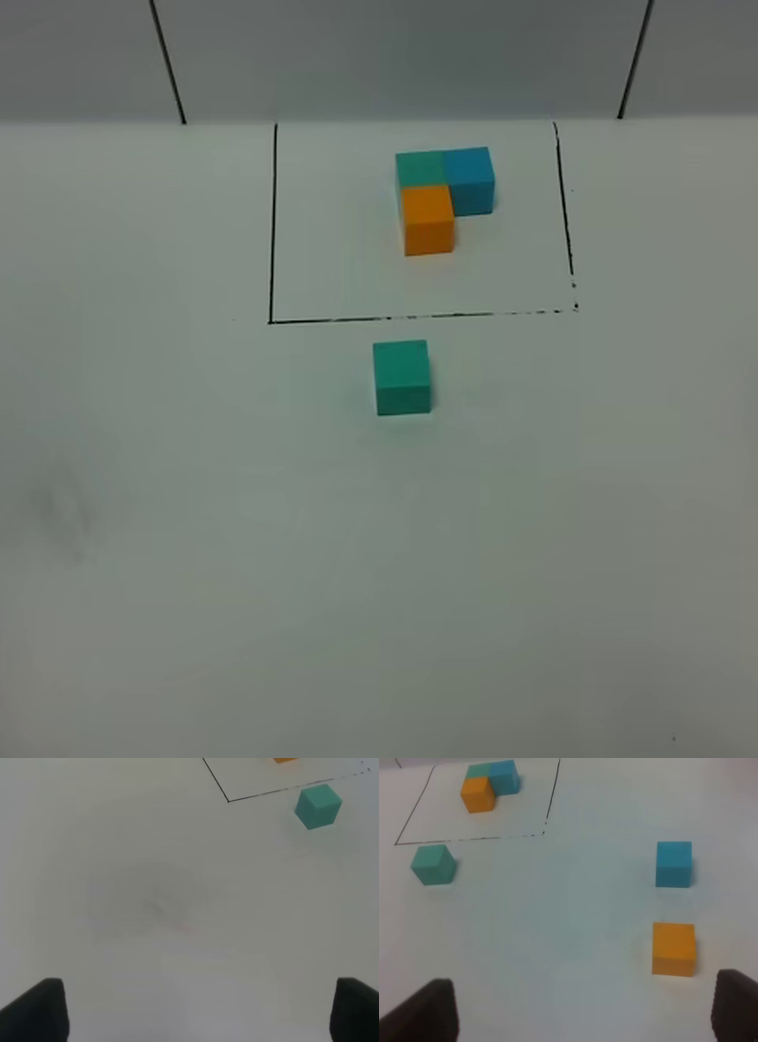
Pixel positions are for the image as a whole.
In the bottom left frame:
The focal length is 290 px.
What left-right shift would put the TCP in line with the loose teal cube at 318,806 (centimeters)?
right 14.4 cm
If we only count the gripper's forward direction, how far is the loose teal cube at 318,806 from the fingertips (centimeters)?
roughly 25.7 cm
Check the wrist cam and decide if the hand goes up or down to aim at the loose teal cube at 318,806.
up
